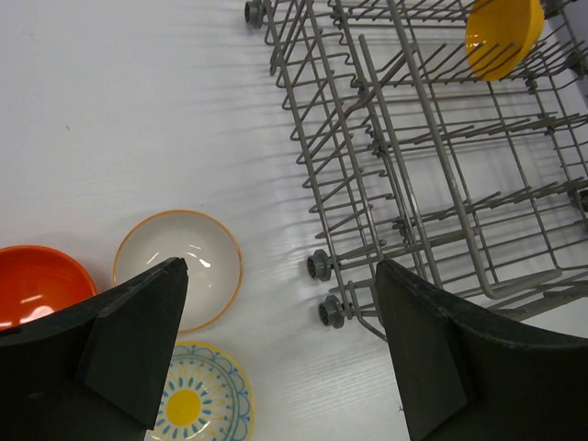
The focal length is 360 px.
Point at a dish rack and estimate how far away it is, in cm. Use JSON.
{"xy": [450, 174], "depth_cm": 20.2}
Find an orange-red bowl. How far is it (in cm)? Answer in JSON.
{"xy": [43, 280], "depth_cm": 31.0}
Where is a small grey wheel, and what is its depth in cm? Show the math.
Location: (329, 310)
Edge pixels: (327, 296), (334, 327)
Size in pixels = sqrt((334 - 327)^2 + (327 - 296)^2) = 32 px
Real size: about 3.3 cm
Depth = focal length * real size / size in pixels = 360 * 3.3 / 32 = 37.1 cm
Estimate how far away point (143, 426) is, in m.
0.108
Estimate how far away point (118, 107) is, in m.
0.394
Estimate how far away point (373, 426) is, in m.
0.389
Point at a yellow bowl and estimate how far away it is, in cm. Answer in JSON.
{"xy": [499, 23], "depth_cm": 47.1}
